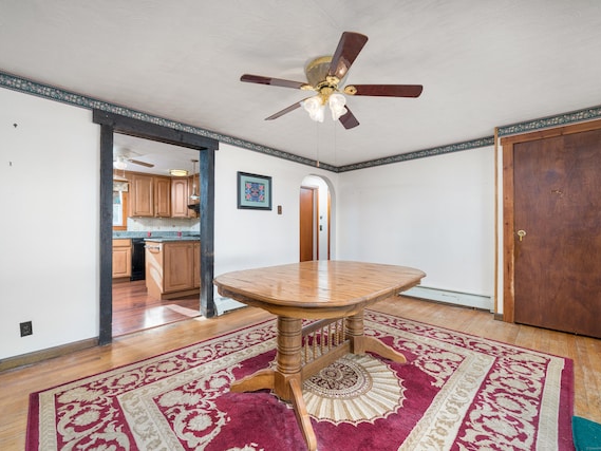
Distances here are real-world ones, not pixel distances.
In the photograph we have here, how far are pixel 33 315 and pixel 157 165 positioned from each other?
3.31 meters

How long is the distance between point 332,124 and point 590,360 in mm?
3084

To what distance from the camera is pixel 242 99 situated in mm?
2408

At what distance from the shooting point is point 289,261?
14.2ft

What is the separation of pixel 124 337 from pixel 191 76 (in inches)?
97.0

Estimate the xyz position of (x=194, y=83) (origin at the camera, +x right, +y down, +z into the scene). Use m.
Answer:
(-0.86, -1.14, 2.13)

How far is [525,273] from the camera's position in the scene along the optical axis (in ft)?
10.3

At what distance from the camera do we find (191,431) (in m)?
1.37

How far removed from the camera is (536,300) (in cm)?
306

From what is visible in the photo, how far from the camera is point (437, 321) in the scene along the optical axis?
3.17 meters

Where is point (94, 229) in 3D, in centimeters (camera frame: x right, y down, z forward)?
(-187, 4, 234)

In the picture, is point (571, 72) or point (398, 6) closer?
point (398, 6)

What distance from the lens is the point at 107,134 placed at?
7.87ft

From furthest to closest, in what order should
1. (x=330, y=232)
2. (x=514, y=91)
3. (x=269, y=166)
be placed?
(x=330, y=232)
(x=269, y=166)
(x=514, y=91)

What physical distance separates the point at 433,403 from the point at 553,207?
8.44ft

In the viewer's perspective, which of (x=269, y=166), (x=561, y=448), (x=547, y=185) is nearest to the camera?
(x=561, y=448)

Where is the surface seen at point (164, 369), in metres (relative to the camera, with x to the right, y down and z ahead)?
(-1.03, 1.08, 1.97)

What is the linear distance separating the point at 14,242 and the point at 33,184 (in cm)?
47

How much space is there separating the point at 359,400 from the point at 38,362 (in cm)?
246

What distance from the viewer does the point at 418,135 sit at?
3.46 metres

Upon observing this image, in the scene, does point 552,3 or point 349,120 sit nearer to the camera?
point 552,3

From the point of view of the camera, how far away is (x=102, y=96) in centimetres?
228

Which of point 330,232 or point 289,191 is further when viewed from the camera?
point 330,232
